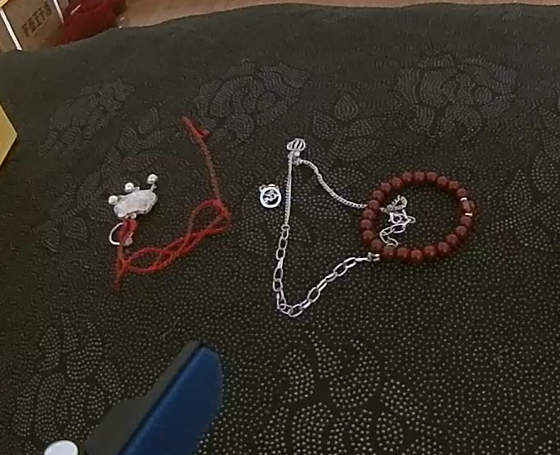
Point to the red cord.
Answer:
(169,255)

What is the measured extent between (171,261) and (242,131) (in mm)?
115

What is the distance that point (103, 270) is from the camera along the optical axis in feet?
1.060

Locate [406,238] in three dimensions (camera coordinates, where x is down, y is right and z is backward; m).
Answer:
(0.006, 0.072, -0.283)

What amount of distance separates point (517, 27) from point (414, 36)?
3.74 inches

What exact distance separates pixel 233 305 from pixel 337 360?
68mm

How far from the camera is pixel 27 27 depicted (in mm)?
1405

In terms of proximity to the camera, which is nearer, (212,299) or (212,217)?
(212,299)

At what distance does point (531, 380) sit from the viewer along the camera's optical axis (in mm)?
216

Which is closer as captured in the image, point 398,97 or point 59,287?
point 59,287

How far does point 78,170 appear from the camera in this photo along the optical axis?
39.3 centimetres

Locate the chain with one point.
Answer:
(280, 264)

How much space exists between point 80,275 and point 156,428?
26.1 centimetres

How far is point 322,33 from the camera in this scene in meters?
0.432

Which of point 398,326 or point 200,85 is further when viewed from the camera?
point 200,85

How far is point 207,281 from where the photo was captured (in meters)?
0.298

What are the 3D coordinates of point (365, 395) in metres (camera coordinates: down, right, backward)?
(0.082, 0.038, -0.235)

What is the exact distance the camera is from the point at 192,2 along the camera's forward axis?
5.025 ft

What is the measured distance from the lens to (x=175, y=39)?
0.485 m
